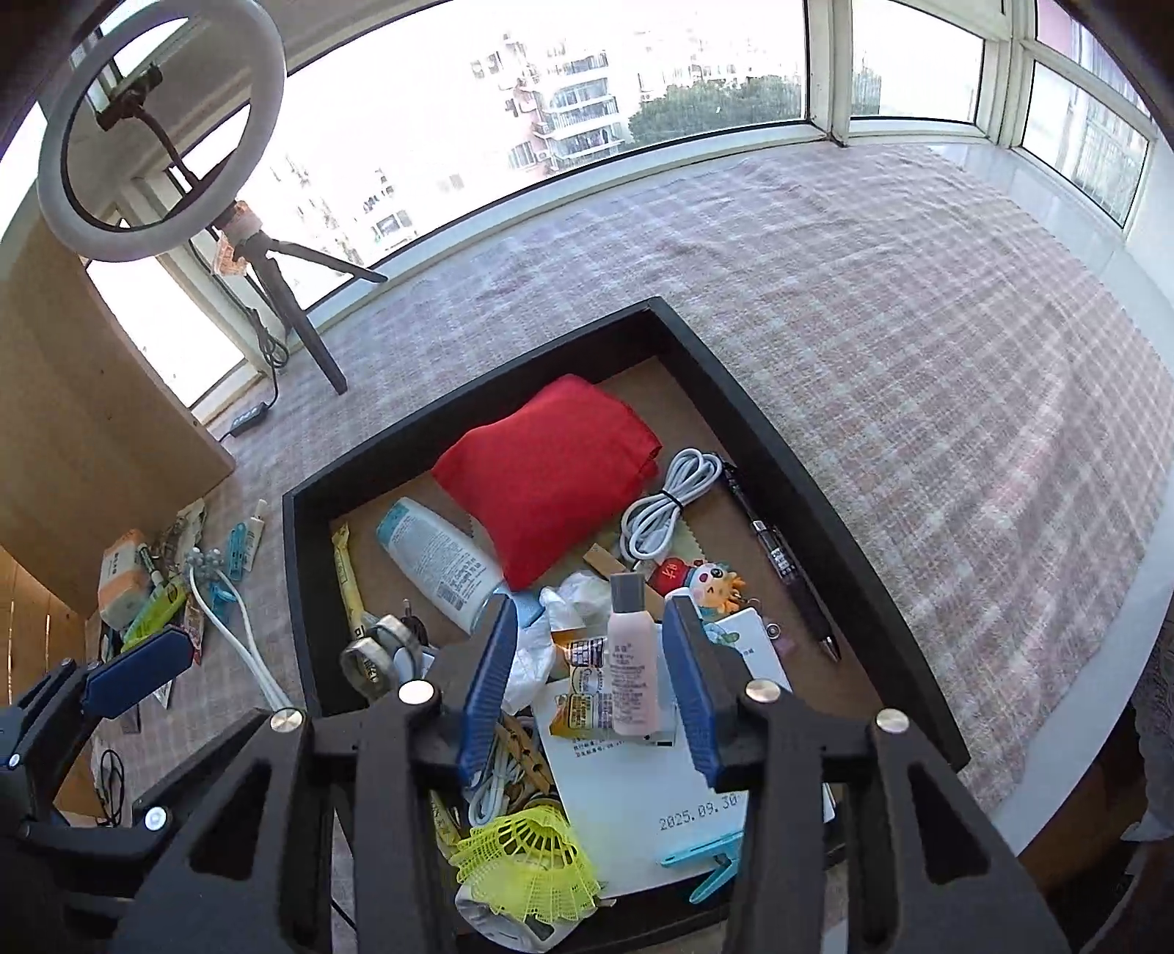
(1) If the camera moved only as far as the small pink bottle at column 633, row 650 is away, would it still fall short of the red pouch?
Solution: yes
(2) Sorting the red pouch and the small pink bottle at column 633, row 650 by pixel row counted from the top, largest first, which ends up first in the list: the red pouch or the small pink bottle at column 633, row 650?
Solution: the small pink bottle
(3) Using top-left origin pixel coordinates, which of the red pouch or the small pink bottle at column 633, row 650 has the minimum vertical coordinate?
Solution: the red pouch
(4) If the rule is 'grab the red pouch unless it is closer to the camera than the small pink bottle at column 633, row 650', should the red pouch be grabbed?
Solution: yes
